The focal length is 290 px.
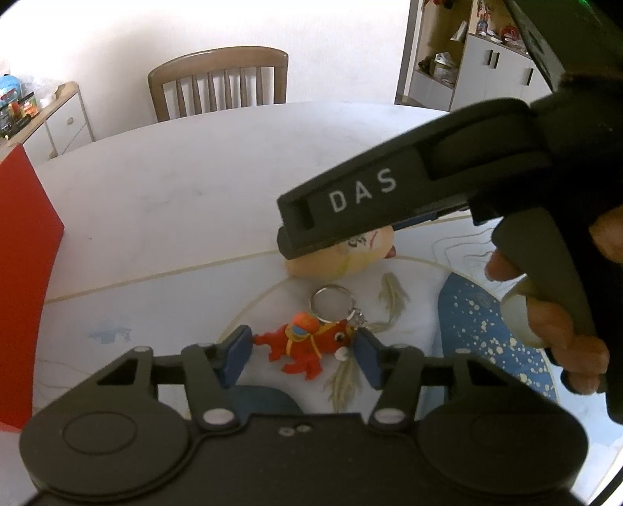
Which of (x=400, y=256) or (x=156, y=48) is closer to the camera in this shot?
(x=400, y=256)

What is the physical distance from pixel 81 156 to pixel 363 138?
0.409m

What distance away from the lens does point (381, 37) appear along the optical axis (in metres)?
0.860

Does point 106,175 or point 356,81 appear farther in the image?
point 356,81

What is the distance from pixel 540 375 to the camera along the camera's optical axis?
0.147m

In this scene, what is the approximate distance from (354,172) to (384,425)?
61 mm

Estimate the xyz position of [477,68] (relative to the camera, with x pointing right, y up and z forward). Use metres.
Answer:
(1.339, 1.534, 1.568)

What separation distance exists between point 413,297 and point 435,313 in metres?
0.019

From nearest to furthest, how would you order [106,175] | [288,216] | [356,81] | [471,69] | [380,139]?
1. [288,216]
2. [106,175]
3. [380,139]
4. [356,81]
5. [471,69]

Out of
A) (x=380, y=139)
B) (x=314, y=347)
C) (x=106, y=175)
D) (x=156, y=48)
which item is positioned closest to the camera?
(x=314, y=347)

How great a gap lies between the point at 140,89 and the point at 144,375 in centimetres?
108.6

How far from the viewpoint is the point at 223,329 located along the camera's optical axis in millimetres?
169

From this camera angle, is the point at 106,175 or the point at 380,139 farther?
the point at 380,139

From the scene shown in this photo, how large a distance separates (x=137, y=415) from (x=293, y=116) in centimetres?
39.4

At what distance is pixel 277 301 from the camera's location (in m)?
0.184

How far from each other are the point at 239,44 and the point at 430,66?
2.236 metres

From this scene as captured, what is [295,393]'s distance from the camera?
0.147 metres

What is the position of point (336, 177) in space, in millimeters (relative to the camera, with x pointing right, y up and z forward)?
(8, 23, 73)

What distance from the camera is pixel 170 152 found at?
0.993 ft

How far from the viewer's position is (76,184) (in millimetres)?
269

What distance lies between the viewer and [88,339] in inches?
6.09

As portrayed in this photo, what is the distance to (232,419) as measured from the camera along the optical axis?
0.194 feet

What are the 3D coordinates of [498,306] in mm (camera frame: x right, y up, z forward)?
(148, -31, 185)
